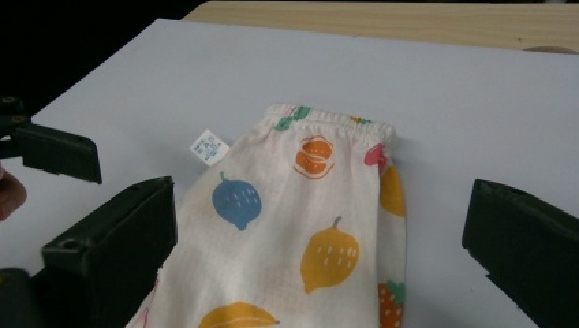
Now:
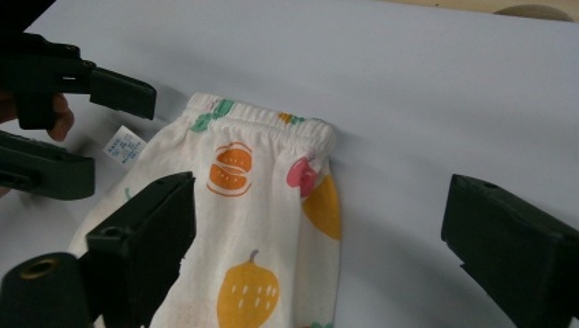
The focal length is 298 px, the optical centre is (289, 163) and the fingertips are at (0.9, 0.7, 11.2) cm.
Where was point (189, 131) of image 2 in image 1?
[272, 130]
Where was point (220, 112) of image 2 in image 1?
[299, 116]
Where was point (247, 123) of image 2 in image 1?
[325, 122]
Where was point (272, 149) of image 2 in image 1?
[348, 141]
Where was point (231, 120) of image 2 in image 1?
[310, 121]
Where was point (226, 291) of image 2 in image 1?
[311, 253]
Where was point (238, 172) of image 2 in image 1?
[318, 160]
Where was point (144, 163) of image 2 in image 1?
[235, 152]
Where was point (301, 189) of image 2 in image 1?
[377, 168]
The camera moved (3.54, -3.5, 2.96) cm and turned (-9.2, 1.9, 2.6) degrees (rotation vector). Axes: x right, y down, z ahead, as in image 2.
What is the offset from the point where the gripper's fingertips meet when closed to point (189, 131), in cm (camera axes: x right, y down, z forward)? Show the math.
Match in image 1: (272, 130)
Lens distortion: small
With the camera's turn undone = (272, 130) rotated by (9.2, -1.9, -2.6) degrees = (259, 81)
Disparity in x = 259 - 189 = 70 px
Pixels from centre = 259 - 289 = -30 px
Depth = (focal length × move right - pixels from centre × move ahead) / disparity = (298 × 3.54 - (-30) × 2.96) / 70 = (1054.92 - (-88.8)) / 70 = 1143.72 / 70 = 16.3 cm
Right of the camera = (x - centre x) × depth / focal length = (189 - 289) × 16.3 / 298 = -5.5 cm
Down from the camera = (y - centre y) × depth / focal length = (131 - 163) × 16.3 / 298 = -1.8 cm
Offset = (right, down, depth) - fingertips = (-5.5, -1.8, 16.3) - (0.9, 0.7, 11.2) = (-6.4, -2.5, 5.1) cm
Would closing now pinch that exact spot? no
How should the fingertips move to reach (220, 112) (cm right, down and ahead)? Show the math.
Match in image 1: (299, 116)
Lens distortion: small
With the camera's turn undone = (299, 116) rotated by (9.2, -1.9, -2.6) degrees = (286, 65)
Disparity in x = 286 - 220 = 66 px
Pixels from centre = 286 - 289 = -3 px
Depth = (focal length × move right - pixels from centre × move ahead) / disparity = (298 × 3.54 - (-3) × 2.96) / 66 = (1054.92 - (-8.88)) / 66 = 1063.8 / 66 = 16.1 cm
Right of the camera = (x - centre x) × depth / focal length = (220 - 289) × 16.1 / 298 = -3.7 cm
Down from the camera = (y - centre y) × depth / focal length = (112 - 163) × 16.1 / 298 = -2.8 cm
Offset = (right, down, depth) - fingertips = (-3.7, -2.8, 16.1) - (0.9, 0.7, 11.2) = (-4.6, -3.5, 4.9) cm
Would closing now pinch that exact spot? no
